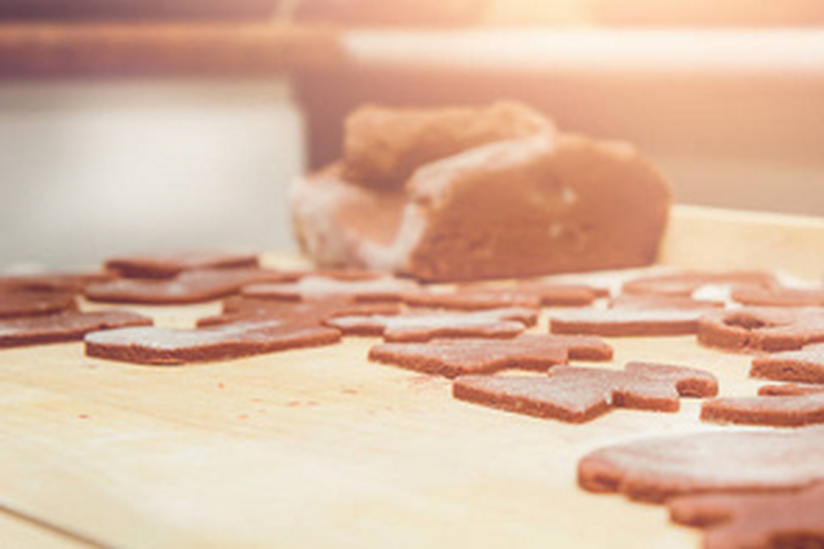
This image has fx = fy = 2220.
The lump of gingerbread dough at x=533, y=210 appears at a camera distance of ninety-four centimetres.
